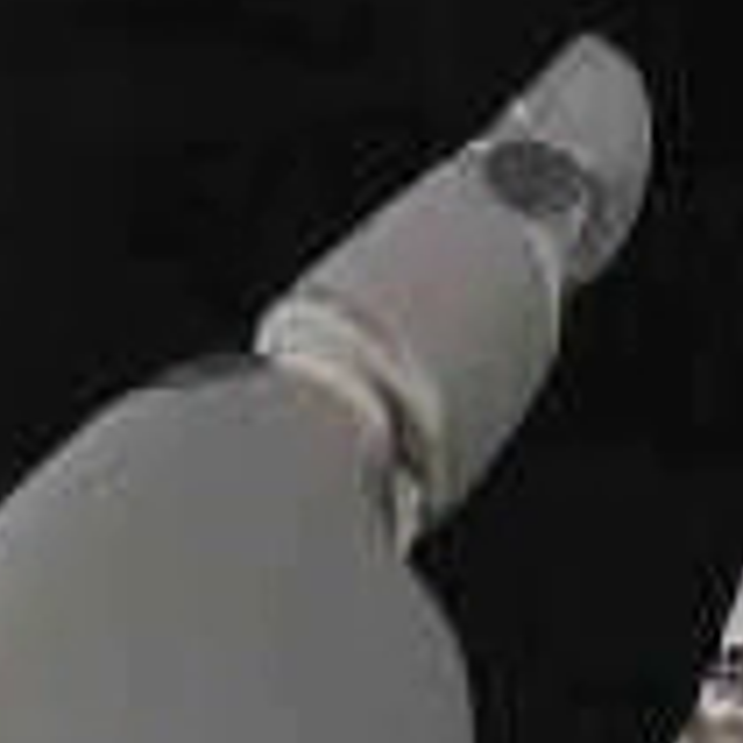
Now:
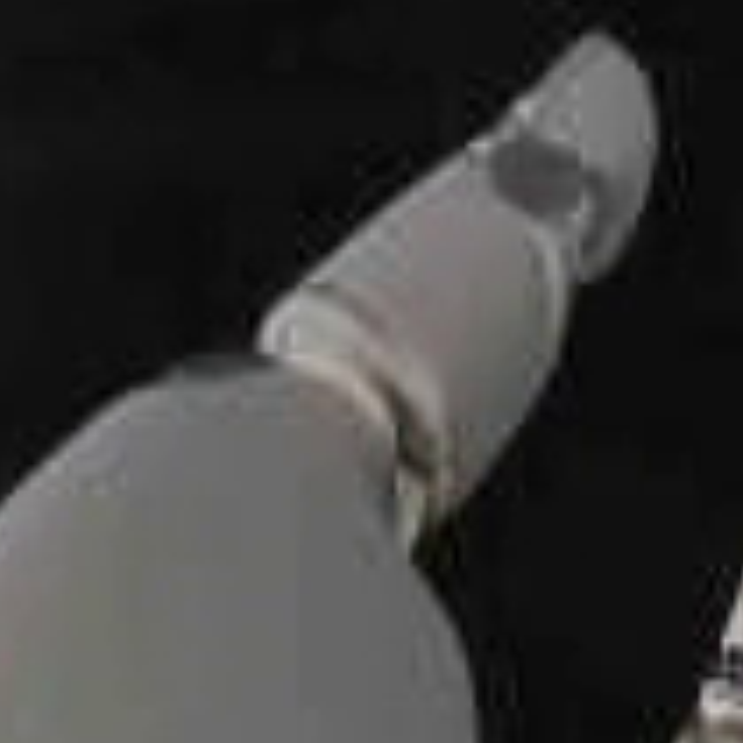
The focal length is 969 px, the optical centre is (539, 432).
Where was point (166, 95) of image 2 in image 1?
[153, 55]
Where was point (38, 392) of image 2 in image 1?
[27, 354]
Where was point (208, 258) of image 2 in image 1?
[204, 217]
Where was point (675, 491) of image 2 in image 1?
[661, 451]
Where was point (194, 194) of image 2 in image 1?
[182, 155]
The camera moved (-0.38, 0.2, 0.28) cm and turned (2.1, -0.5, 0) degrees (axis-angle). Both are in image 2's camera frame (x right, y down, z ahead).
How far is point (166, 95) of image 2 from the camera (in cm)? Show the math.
Match in image 1: (153, 55)
Lens distortion: too large to triangulate
Depth by eye ≈ 85.7 cm
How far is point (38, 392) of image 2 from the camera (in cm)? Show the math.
Match in image 1: (27, 354)
Lens distortion: too large to triangulate
Depth by eye ≈ 79.6 cm
